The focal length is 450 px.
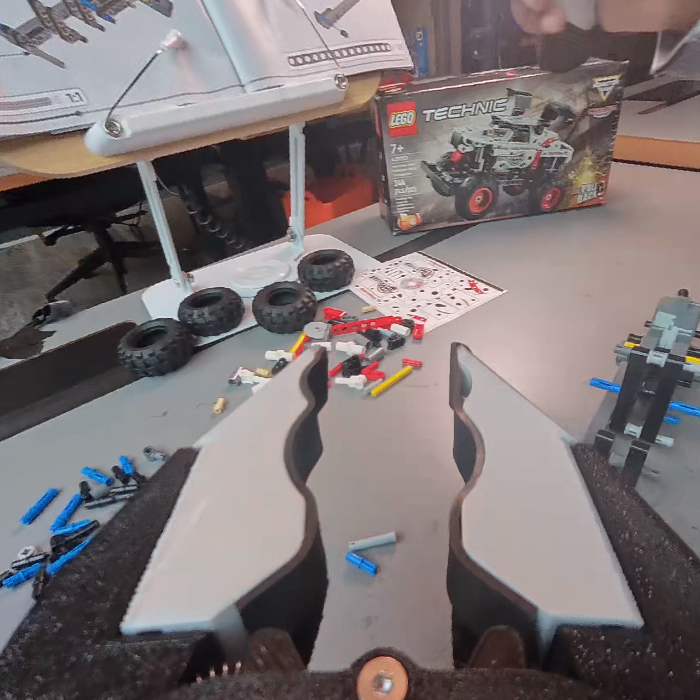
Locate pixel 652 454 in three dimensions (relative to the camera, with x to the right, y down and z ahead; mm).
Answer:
(173, 60, 228)

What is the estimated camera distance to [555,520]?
0.232ft

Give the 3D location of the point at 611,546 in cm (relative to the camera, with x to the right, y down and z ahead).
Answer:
(4.3, 3.2, 6.5)

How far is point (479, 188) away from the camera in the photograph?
52.3cm

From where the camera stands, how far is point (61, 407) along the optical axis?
0.366 metres

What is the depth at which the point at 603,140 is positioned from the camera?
49.8cm

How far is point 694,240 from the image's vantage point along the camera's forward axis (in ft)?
1.406

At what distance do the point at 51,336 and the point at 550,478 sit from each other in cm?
50.7

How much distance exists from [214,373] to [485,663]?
1.125 ft

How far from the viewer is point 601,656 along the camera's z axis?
0.166 feet

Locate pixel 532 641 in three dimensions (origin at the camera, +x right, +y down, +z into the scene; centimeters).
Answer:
(2.7, 4.3, 5.8)

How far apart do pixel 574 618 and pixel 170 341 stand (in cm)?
35.9

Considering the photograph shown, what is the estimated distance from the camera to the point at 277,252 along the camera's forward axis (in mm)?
551

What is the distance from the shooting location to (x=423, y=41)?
2.773ft

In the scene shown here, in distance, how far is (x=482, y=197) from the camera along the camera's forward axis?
52.8 centimetres
